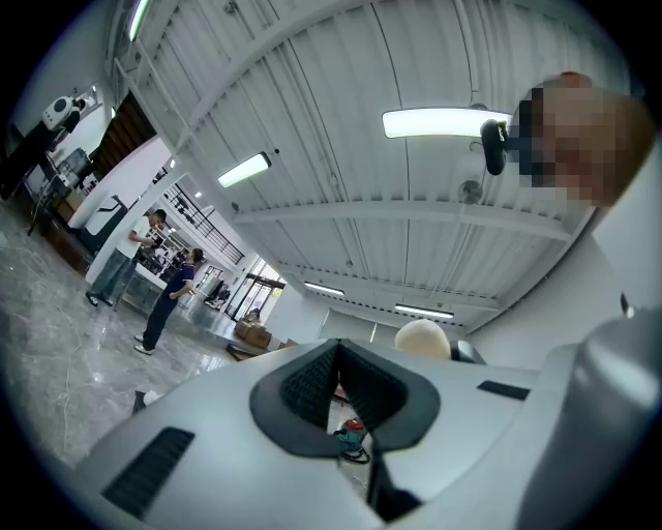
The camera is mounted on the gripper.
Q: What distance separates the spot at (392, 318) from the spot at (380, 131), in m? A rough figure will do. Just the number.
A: 4.67
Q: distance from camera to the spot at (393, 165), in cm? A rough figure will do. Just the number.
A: 129
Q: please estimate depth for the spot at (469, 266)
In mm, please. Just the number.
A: 1879
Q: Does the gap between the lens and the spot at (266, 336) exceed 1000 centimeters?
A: no
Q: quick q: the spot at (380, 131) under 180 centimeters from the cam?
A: yes
